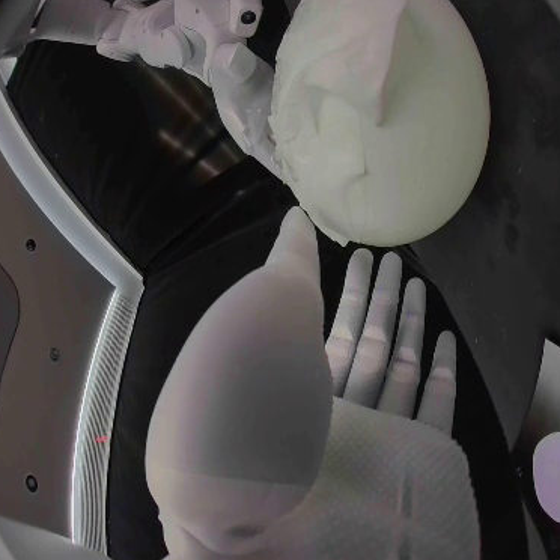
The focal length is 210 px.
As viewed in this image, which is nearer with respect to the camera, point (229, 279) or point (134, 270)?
point (229, 279)

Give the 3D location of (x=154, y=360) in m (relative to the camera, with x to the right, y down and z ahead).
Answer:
(-0.626, 0.306, 0.871)

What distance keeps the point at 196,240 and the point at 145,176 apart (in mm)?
396

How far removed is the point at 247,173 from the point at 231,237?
27.8 cm

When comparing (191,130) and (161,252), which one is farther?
(161,252)

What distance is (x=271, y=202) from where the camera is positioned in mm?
912

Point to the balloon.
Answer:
(405, 119)

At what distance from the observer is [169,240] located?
3.716ft

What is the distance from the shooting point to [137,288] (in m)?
1.168

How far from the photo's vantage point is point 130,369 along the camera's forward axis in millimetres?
951

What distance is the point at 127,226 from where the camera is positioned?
1.025 m

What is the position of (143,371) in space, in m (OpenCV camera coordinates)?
(-0.711, 0.361, 0.882)

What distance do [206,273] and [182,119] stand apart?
60.2cm

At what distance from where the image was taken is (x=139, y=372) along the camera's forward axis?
2.939 feet

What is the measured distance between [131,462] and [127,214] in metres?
1.050

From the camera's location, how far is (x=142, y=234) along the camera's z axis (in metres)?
1.075

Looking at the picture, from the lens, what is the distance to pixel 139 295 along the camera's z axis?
46.23 inches

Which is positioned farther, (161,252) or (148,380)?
(161,252)
